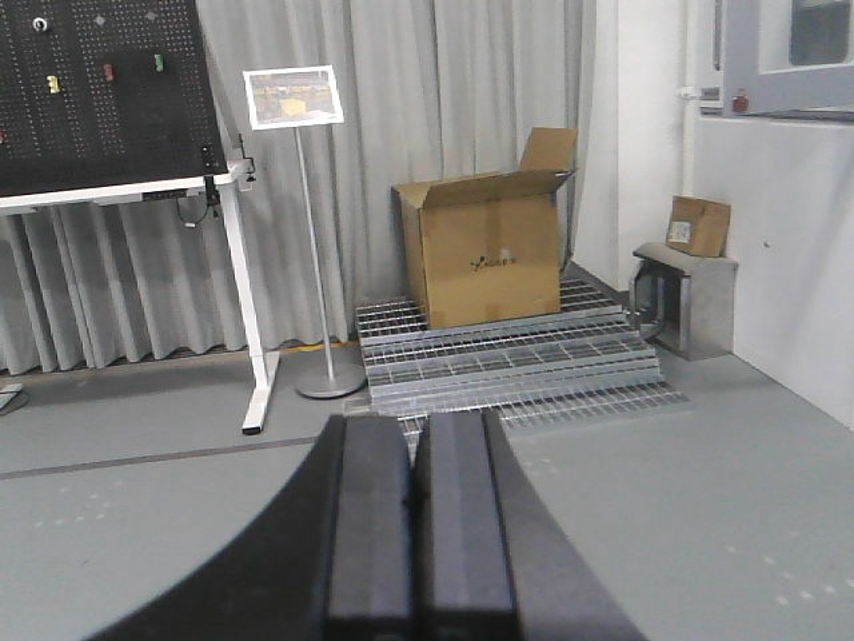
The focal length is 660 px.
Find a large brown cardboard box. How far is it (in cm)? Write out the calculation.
Pixel: (698, 227)
Opposite edges: (693, 254), (703, 201)
Apparent size = √((703 − 693)² + (254 − 201)²) = 54 px
Physical size ≈ 19.0 cm
Depth = focal length × physical size / apparent size = 660 × 19.0 / 54 = 232.2 cm
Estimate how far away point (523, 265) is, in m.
2.333
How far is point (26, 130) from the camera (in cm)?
191.5
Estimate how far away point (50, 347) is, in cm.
276.2
